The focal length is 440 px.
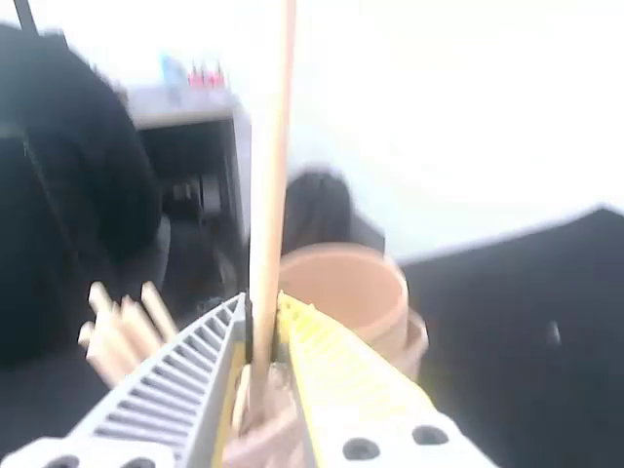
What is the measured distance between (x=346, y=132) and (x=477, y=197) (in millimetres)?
404

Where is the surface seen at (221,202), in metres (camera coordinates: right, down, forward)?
(-0.393, -0.128, 2.190)

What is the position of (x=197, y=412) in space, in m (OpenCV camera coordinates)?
(-0.019, 0.034, 0.081)

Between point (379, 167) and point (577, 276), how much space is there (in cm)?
51.6

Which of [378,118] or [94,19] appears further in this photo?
[94,19]

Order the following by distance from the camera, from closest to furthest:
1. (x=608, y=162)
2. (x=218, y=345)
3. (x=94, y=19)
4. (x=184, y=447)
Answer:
1. (x=184, y=447)
2. (x=218, y=345)
3. (x=608, y=162)
4. (x=94, y=19)

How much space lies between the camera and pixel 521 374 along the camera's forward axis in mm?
437

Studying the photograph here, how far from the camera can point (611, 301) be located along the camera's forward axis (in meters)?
0.52

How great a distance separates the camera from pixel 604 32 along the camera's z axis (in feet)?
1.78

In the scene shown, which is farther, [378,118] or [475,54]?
[378,118]

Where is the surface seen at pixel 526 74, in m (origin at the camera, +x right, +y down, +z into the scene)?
(0.329, -0.225, 0.653)

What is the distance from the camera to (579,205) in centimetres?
62.6

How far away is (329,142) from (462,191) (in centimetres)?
44.9

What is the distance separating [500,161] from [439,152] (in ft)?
0.44

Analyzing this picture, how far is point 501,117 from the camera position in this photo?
2.317 feet

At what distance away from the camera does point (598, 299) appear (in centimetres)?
52.5

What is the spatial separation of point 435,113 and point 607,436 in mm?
595

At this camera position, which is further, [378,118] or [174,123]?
[174,123]

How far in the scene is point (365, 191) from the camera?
42.38 inches

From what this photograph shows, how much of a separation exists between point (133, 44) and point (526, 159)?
1876 mm

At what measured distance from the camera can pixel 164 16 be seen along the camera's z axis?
1.97 meters

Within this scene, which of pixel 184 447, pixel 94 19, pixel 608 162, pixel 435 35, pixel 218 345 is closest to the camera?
pixel 184 447

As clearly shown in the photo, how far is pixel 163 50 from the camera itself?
2.04 metres
